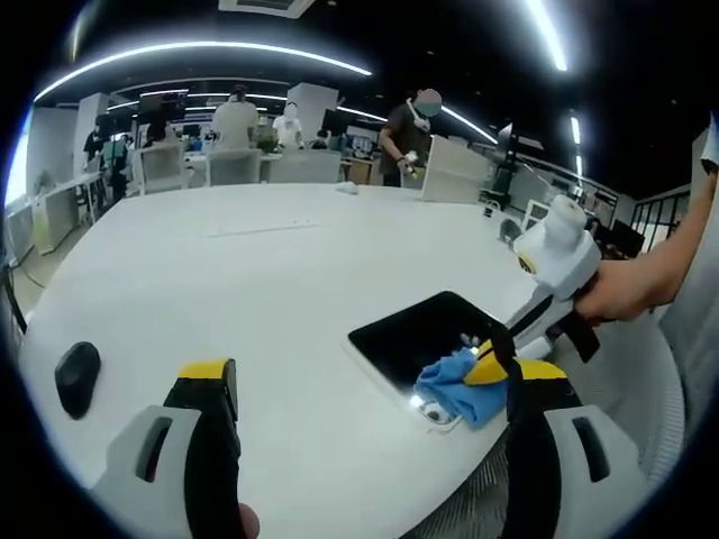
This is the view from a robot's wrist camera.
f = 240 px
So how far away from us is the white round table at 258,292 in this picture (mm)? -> The depth is 341 millimeters.
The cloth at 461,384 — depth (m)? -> Estimated at 0.216 meters.
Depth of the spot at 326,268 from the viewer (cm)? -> I'd say 44.8 centimeters.
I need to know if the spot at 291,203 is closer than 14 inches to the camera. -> Nope.
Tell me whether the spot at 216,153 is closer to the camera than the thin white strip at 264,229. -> Nope.
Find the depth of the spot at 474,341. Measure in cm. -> I'd say 31.4 centimeters.
